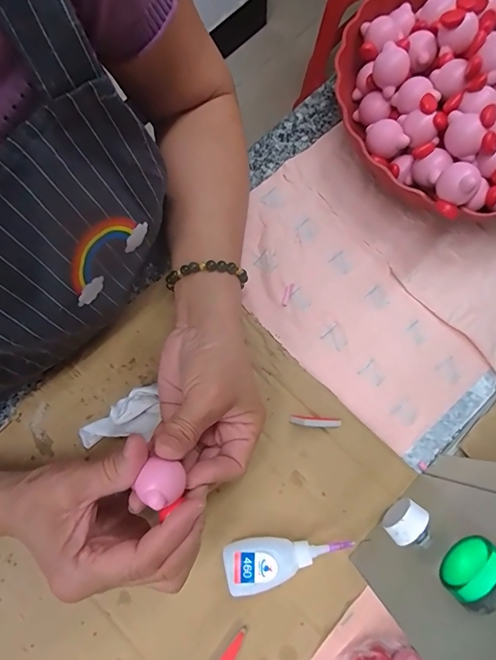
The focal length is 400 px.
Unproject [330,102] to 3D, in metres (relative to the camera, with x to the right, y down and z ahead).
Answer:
(0.080, -0.219, 0.395)

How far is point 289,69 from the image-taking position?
4.697 feet

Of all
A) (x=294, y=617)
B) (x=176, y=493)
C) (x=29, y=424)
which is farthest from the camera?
(x=29, y=424)

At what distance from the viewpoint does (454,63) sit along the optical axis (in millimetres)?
325

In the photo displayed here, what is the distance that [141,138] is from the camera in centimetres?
23.2

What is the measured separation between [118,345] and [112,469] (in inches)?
5.37

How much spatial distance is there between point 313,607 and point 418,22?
494mm

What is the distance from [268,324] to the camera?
0.339 m

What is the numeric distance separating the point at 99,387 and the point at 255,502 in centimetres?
15.7

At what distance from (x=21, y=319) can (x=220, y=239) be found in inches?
5.83

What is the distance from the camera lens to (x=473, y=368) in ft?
1.082

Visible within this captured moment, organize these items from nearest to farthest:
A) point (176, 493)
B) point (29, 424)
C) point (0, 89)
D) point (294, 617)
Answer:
point (0, 89) < point (176, 493) < point (294, 617) < point (29, 424)

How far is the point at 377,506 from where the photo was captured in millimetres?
299

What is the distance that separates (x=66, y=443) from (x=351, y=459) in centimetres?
22.8

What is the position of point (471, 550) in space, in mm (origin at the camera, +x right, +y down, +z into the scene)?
(96, 95, 166)

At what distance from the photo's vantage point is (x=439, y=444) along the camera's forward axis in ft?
1.038

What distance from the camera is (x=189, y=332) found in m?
0.276

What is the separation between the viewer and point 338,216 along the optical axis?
365 millimetres

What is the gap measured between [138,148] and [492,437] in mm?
315

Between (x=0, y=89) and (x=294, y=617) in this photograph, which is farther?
(x=294, y=617)

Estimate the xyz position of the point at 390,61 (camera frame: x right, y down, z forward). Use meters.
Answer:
(0.116, -0.219, 0.336)

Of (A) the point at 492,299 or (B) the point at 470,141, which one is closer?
(B) the point at 470,141

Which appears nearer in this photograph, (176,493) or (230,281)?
(176,493)
